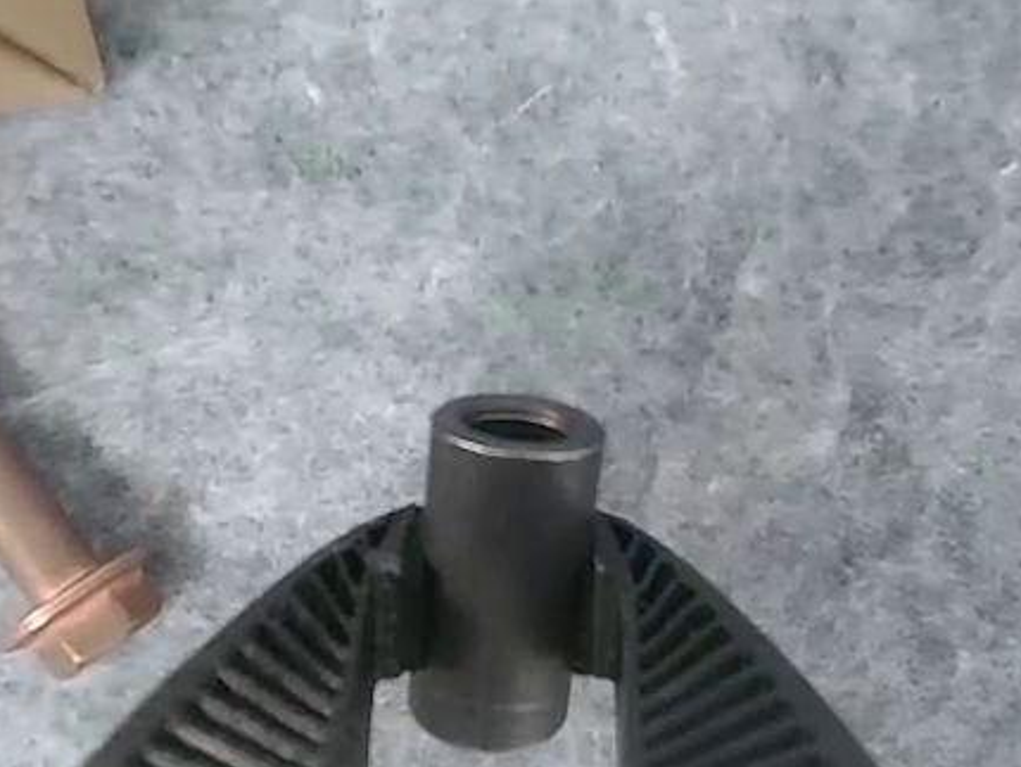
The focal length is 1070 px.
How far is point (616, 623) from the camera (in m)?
0.113
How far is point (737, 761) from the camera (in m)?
0.090
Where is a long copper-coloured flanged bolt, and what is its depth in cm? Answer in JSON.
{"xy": [91, 606], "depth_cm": 13.9}
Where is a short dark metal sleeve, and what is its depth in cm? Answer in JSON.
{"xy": [514, 464], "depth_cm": 11.5}
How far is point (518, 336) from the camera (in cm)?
14.9
